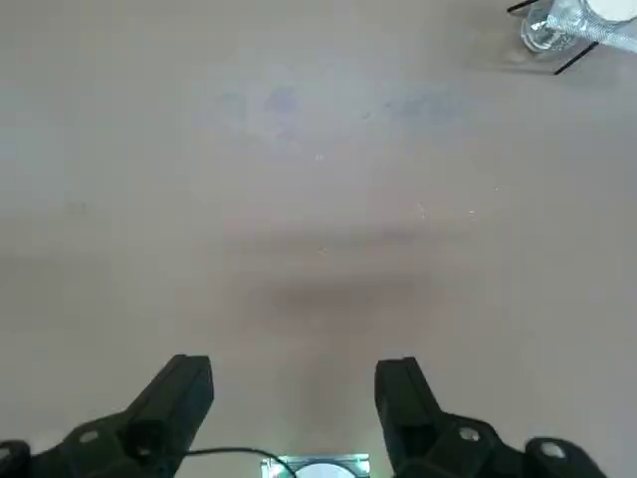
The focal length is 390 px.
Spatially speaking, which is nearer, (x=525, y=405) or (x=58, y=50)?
(x=58, y=50)

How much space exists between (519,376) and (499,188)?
330 mm

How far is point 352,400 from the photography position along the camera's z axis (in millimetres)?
674

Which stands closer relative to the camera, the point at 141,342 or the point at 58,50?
the point at 58,50

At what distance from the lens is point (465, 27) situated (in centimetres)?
54.7

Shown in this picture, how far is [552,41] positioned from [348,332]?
1.747ft

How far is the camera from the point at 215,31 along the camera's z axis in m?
0.55

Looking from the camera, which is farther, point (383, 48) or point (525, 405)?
point (525, 405)

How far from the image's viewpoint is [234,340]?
0.65m

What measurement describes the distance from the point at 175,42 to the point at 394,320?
543mm

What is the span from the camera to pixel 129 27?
549mm

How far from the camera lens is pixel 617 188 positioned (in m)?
0.59

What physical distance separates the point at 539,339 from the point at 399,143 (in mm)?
407

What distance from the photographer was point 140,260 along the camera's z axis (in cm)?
62.2

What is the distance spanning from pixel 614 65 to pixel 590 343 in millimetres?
440

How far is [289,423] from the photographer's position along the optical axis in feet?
2.24

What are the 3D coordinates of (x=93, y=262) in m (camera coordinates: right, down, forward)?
(-0.372, 0.031, 0.623)

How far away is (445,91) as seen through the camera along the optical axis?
56.6 centimetres

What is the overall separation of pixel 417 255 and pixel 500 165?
7.31 inches

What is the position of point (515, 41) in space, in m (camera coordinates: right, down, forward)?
(0.279, -0.292, 0.551)

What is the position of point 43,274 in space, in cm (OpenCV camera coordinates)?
(-45.8, 5.1, 62.7)
